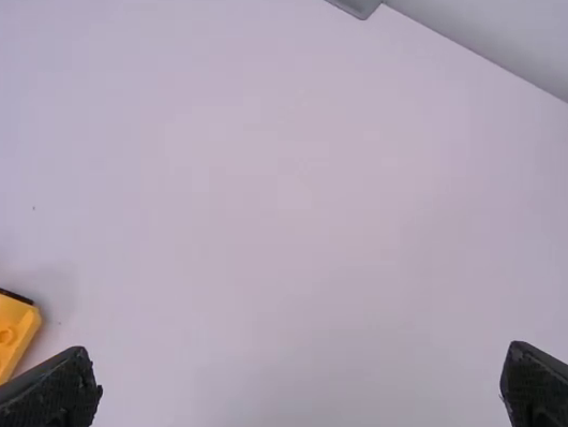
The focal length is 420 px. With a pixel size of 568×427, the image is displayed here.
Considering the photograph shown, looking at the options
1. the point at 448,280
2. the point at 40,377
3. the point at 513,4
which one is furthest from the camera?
the point at 513,4

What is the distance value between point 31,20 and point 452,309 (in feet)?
1.311

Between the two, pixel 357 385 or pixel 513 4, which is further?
pixel 513 4

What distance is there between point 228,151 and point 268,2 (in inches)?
6.26

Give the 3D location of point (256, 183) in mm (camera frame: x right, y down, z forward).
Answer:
(-19, -21, 300)

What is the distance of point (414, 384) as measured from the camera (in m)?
0.250

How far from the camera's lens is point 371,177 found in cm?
30.6

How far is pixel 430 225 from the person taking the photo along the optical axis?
292 mm

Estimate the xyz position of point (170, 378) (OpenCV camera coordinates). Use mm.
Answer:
(-66, 96, 247)

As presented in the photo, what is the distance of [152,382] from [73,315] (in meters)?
0.065

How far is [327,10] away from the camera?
1.227 ft

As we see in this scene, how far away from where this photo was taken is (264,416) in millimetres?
240

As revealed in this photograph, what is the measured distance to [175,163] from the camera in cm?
30.4

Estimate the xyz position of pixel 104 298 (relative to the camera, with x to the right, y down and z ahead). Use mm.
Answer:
(-112, 53, 264)

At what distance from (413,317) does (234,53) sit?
24.8 centimetres

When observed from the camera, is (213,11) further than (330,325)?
Yes

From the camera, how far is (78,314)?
259 mm

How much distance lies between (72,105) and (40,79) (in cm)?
3.8

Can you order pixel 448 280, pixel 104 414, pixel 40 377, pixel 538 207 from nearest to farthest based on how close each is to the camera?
pixel 40 377, pixel 104 414, pixel 448 280, pixel 538 207

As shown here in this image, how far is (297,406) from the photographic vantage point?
0.796ft

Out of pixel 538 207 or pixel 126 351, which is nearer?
pixel 126 351

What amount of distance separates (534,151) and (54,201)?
1.169 feet

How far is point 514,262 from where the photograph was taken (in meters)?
0.284
